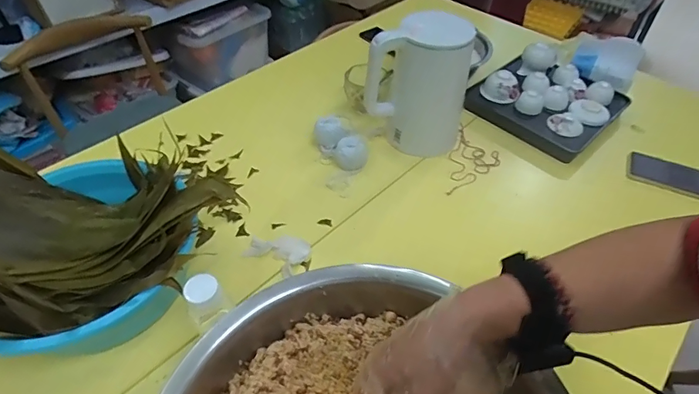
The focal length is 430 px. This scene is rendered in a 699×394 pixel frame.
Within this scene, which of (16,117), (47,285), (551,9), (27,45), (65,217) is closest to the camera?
(47,285)

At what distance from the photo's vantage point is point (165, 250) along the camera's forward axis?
0.54 m

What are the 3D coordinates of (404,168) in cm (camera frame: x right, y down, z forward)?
(10.1, -5.3, 79.4)

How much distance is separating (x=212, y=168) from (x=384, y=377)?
58.7 centimetres

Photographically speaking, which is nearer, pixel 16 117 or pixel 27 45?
pixel 27 45

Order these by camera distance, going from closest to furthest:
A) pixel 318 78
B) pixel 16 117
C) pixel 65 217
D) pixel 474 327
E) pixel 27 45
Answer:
1. pixel 474 327
2. pixel 65 217
3. pixel 318 78
4. pixel 27 45
5. pixel 16 117

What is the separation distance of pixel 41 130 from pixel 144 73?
407 mm

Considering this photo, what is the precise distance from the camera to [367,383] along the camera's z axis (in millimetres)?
360

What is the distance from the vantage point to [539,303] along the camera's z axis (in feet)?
1.13

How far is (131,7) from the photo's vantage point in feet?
4.91

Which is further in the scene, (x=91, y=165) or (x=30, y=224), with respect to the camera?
(x=91, y=165)

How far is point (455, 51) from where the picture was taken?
0.68 metres

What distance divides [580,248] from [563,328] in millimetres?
67

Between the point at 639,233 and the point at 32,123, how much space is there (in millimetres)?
1769

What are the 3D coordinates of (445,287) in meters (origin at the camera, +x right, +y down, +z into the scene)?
(0.117, 0.111, 0.522)

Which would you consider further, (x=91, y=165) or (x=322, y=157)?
(x=322, y=157)

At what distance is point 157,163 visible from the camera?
2.104 ft

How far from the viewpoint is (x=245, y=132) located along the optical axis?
2.911 feet

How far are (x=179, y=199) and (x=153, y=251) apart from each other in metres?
0.08

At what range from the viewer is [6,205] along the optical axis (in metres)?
0.56

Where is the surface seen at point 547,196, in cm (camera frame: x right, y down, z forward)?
(37.0, -0.1, 79.1)

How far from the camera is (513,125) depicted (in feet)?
2.79

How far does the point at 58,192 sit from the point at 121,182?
0.09 meters
